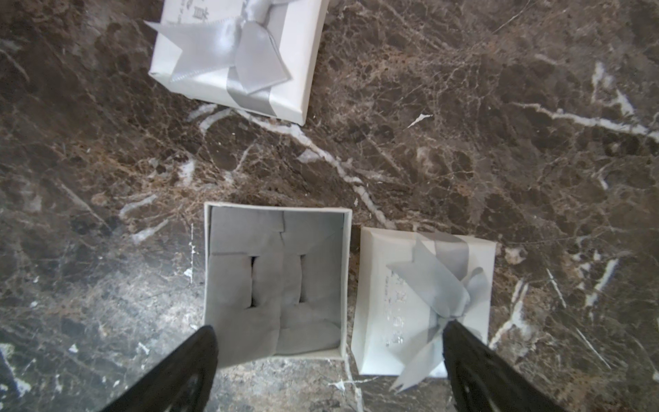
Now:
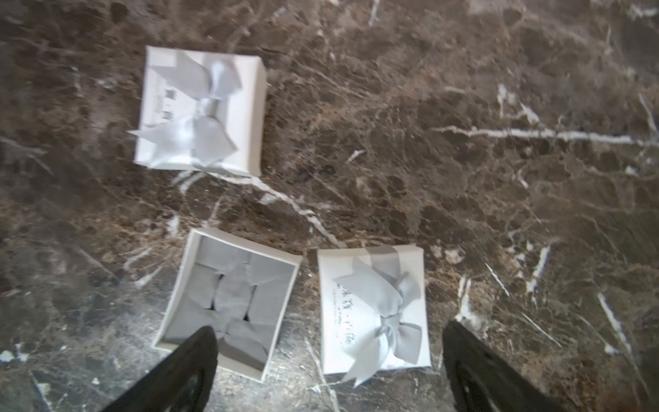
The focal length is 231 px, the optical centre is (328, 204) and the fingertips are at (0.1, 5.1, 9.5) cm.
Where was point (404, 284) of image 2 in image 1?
[473, 281]
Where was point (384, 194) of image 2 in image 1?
[447, 172]
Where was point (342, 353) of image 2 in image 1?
[387, 353]
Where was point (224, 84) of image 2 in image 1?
out of view
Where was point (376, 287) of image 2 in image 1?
[437, 280]
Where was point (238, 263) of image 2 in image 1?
[271, 236]
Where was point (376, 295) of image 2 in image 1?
[436, 290]
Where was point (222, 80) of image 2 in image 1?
out of view
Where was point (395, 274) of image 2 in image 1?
[460, 268]
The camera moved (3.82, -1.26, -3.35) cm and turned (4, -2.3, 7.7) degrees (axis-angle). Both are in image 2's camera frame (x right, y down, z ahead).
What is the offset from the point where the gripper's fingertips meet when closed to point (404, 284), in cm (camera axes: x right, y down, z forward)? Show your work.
In image 1: (473, 281)
Lens distortion: small
With the camera's turn undone = (473, 281) rotated by (-4, 2.3, -7.7) degrees = (501, 280)
Disparity in x = 501 − 404 = 97 px
Pixels from centre = 501 − 328 = 173 px
Depth = (focal length × move right − pixels from centre × move ahead) / disparity = (231 × 3.82 − 173 × (-3.35)) / 97 = (882.42 − (-579.55)) / 97 = 1461.97 / 97 = 15.1 cm
Right of the camera ≈ 5.0 cm
Down from the camera ≈ 4.8 cm
Offset = (right, down, depth) − fingertips = (5.0, 4.8, 15.1) − (0.1, 5.1, 9.5) = (4.9, -0.3, 5.6) cm
If I closed now, would that point be between the fingertips? no
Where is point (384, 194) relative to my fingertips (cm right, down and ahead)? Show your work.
In image 1: (447, 172)
Lens distortion: small
With the camera's turn undone = (447, 172) rotated by (-4, 2.3, -7.7) degrees = (453, 171)
Disparity in x = 453 − 384 = 69 px
Pixels from centre = 453 − 328 = 125 px
Depth = (focal length × move right − pixels from centre × move ahead) / disparity = (231 × 3.82 − 125 × (-3.35)) / 69 = (882.42 − (-418.75)) / 69 = 1301.17 / 69 = 18.9 cm
Right of the camera = (x − centre x) × depth / focal length = (384 − 328) × 18.9 / 231 = 4.6 cm
Down from the camera = (y − centre y) × depth / focal length = (194 − 204) × 18.9 / 231 = -0.8 cm
Offset = (right, down, depth) − fingertips = (4.6, -0.8, 18.9) − (0.1, 5.1, 9.5) = (4.5, -5.9, 9.4) cm
If I closed now, would that point be between the fingertips? no
